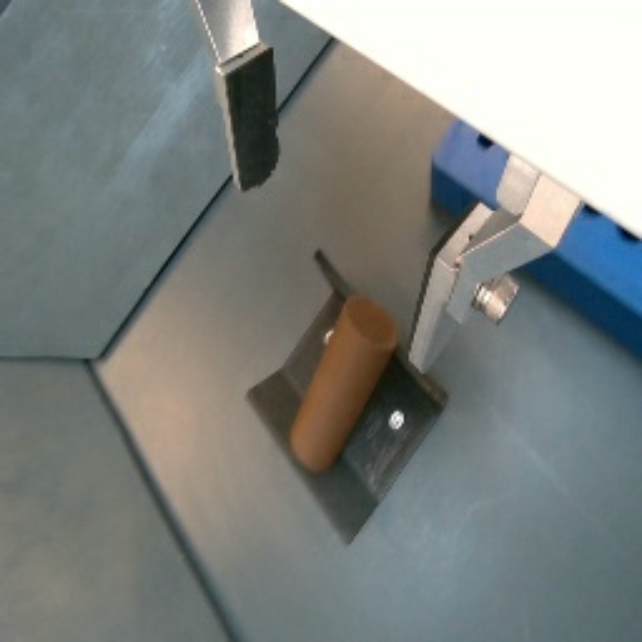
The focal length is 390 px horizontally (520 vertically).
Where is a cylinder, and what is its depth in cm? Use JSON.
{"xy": [362, 344], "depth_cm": 24.6}
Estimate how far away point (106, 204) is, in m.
0.380
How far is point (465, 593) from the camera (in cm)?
28.9
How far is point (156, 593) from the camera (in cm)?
32.1
